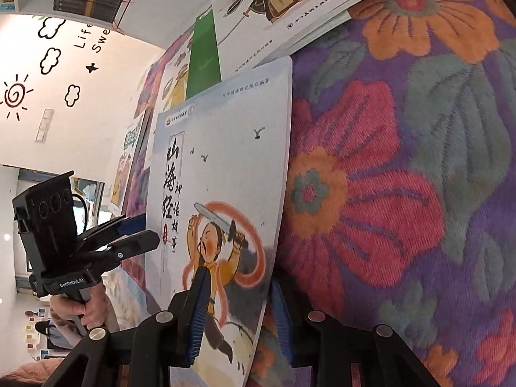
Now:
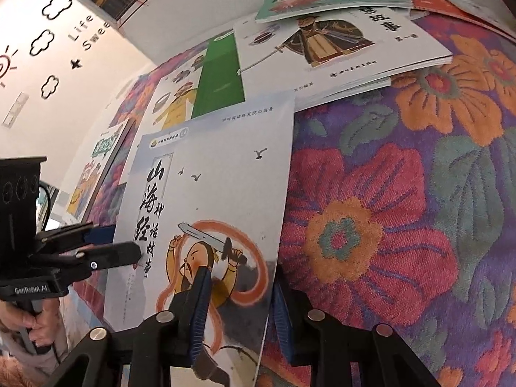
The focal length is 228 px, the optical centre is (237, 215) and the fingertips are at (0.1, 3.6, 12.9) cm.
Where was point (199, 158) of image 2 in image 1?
[206, 137]
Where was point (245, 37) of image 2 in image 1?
[220, 10]
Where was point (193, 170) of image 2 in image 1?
[201, 150]
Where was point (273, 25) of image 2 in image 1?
out of view
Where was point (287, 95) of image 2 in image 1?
[255, 59]
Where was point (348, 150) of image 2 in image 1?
[314, 98]
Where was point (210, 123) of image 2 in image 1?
[212, 99]
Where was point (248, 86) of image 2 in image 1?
[222, 58]
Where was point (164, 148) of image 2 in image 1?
[177, 126]
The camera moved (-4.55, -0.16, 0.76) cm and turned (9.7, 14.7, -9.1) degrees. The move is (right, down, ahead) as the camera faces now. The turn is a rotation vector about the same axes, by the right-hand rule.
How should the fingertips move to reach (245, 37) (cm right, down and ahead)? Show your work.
Match in image 1: (220, 10)
Lens distortion: too large to triangulate
Estimated depth ≈ 21.3 cm
Right of the camera ≈ 0.9 cm
Down from the camera ≈ -21.5 cm
Offset = (right, down, depth) − fingertips = (0.9, -21.5, 21.3) − (0.1, 3.6, 12.9) = (0.8, -25.1, 8.4) cm
Between the fingers? no
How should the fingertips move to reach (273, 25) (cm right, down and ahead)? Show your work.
Match in image 1: out of view, so can't triangulate
Estimated depth ≈ 19.2 cm
Right of the camera ≈ 4.1 cm
Down from the camera ≈ -21.9 cm
Offset = (right, down, depth) − fingertips = (4.1, -21.9, 19.2) − (0.1, 3.6, 12.9) = (4.0, -25.5, 6.3) cm
Between the fingers? no
